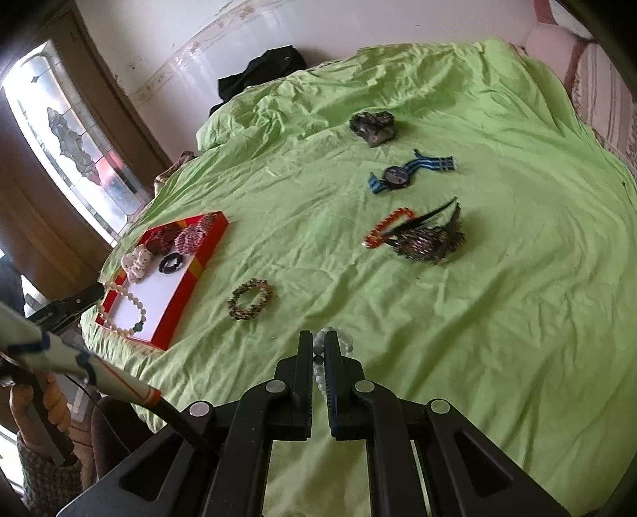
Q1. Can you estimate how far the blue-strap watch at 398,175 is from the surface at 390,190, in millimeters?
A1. 33

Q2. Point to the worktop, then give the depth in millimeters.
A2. not visible

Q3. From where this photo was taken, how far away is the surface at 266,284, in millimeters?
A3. 297

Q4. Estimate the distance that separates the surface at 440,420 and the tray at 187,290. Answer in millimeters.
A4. 364

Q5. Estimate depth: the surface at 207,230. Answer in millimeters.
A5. 388

